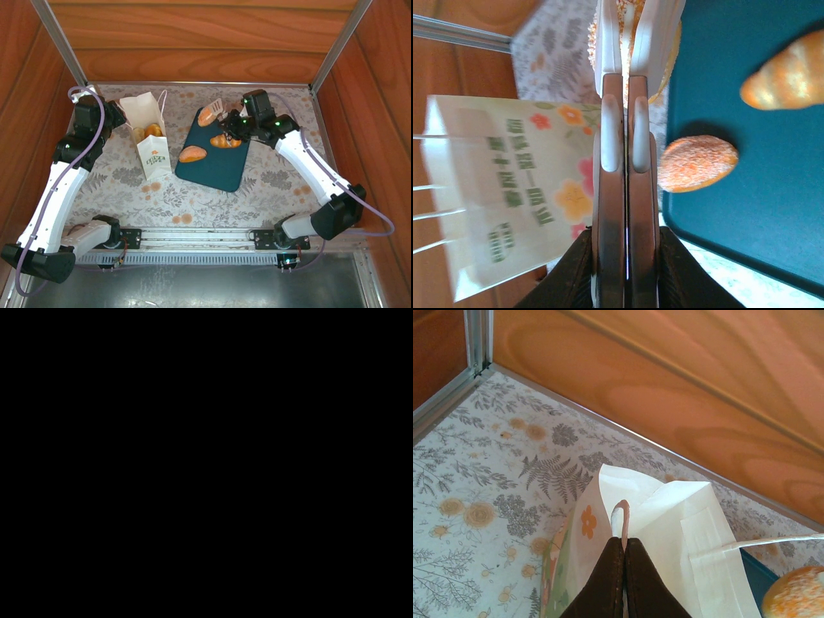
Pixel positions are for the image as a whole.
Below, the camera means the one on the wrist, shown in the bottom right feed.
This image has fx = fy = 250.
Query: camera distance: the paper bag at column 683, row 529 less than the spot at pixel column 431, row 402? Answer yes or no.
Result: yes
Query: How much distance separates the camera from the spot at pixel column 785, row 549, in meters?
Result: about 0.617 m
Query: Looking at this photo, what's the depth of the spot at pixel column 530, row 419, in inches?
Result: about 20.6 in
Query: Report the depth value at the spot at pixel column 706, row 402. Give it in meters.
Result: about 0.554 m
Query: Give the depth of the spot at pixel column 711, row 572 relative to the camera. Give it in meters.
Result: about 0.212 m
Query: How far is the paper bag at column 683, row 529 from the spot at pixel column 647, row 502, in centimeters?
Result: about 4.4 cm
